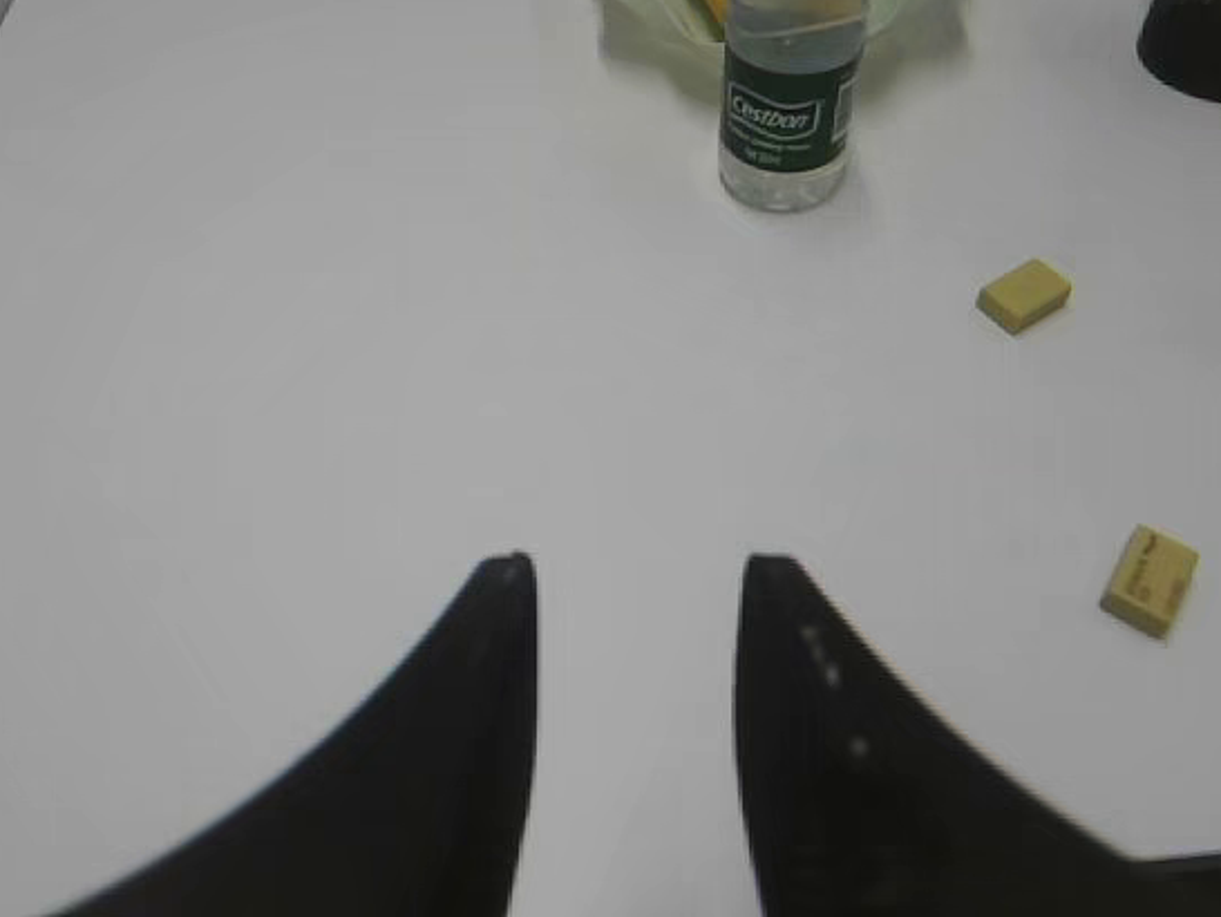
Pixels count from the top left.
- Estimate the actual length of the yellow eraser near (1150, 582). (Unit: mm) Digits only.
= 32
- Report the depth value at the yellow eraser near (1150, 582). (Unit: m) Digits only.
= 0.365
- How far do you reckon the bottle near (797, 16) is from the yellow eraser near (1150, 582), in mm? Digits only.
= 242
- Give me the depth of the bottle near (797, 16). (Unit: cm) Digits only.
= 43.4
